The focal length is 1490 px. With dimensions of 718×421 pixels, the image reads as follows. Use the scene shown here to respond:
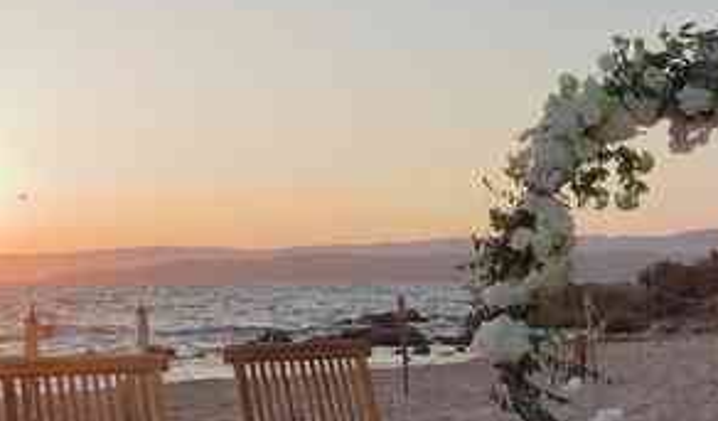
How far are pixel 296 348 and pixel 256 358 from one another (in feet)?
0.48

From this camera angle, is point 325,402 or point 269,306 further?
point 269,306

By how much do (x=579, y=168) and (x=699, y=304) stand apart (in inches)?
1044

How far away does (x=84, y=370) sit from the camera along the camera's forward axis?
4482 millimetres

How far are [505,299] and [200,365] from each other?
24018mm

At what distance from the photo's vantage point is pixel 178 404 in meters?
15.6

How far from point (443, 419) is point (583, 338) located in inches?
209

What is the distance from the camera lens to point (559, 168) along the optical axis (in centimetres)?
516

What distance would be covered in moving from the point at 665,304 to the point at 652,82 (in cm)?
2668

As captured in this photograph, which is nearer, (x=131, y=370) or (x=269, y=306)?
(x=131, y=370)

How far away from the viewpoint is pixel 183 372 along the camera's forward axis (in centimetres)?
2710

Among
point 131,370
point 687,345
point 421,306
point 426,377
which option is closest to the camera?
point 131,370

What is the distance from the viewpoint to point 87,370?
14.7ft

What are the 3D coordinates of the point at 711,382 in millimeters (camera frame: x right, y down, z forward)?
(3383, 1660, 14116)

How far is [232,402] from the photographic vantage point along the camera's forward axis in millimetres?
15400

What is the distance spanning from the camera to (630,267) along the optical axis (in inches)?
1376

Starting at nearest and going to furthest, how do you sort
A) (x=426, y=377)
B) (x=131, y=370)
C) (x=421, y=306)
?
(x=131, y=370) → (x=426, y=377) → (x=421, y=306)

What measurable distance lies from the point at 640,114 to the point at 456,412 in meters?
7.63

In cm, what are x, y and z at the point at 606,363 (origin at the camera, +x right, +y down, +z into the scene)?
(320, 198, 1919)

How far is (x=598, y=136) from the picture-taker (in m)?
5.18

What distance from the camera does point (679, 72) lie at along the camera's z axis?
5.13 meters

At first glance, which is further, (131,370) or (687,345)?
(687,345)

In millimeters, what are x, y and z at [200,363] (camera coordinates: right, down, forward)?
(-3060, 2972, 29787)
